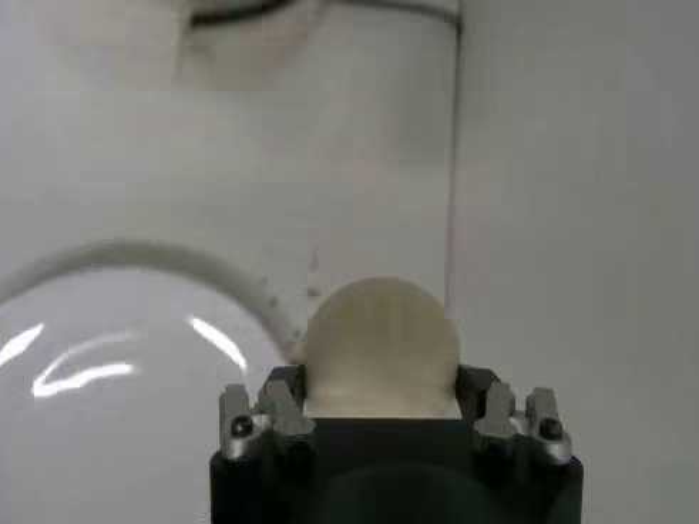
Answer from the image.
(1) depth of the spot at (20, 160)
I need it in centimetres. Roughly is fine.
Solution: 41cm.
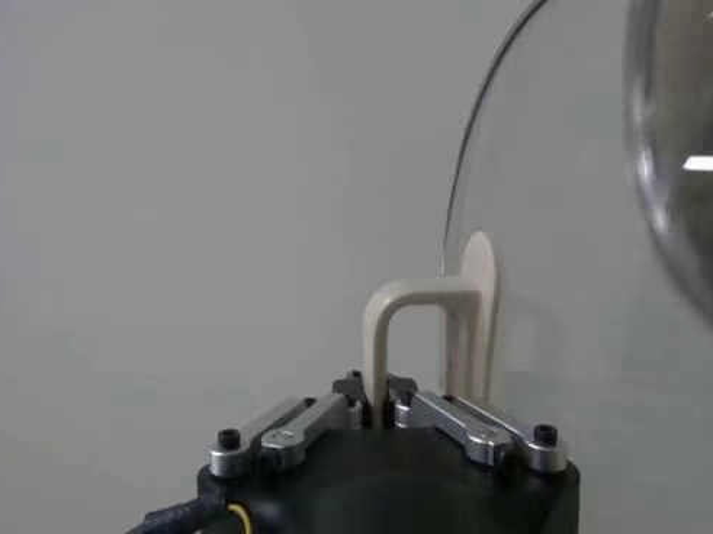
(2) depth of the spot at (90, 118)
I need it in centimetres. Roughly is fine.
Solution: 57cm.
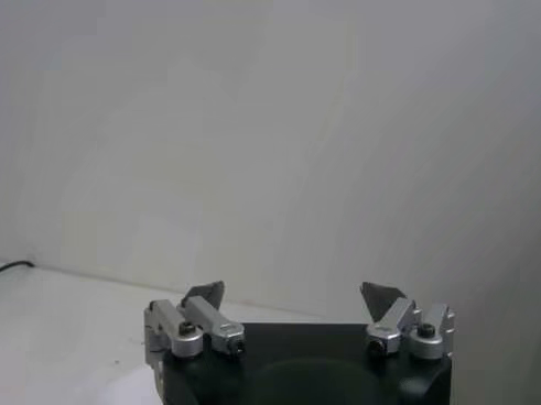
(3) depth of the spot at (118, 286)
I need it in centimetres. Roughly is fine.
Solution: 60cm.
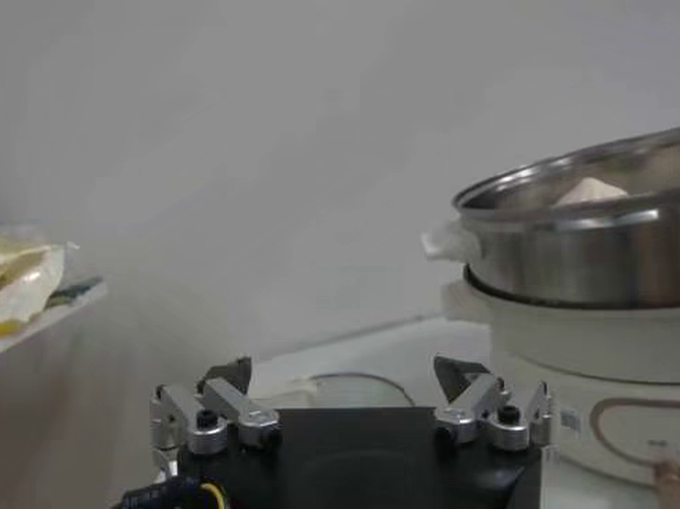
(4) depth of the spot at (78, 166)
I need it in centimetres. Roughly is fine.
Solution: 70cm.
